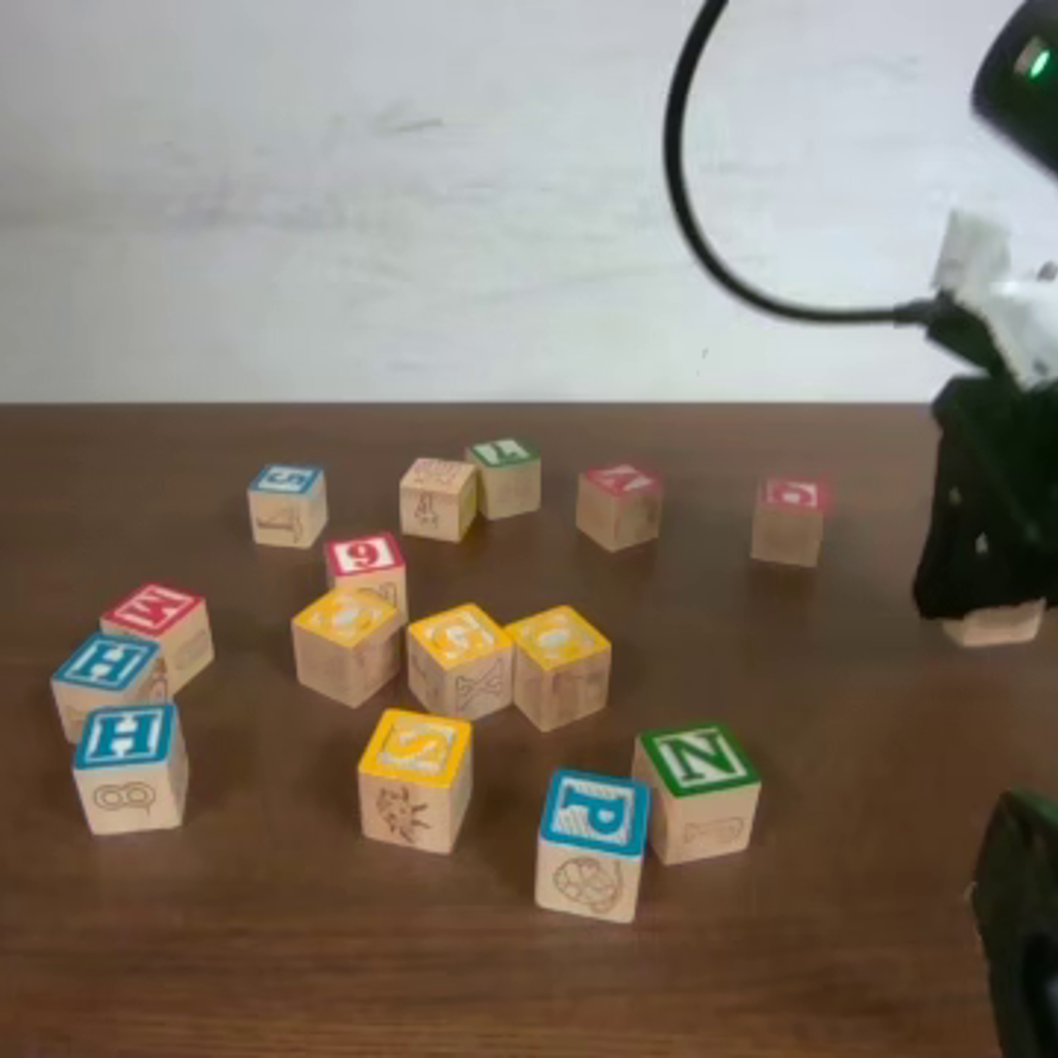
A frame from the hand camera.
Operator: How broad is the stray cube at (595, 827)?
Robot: About 2.9 centimetres.
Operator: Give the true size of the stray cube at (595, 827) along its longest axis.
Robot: About 4.1 centimetres.
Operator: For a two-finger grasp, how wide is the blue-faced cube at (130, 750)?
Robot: About 3.4 centimetres.
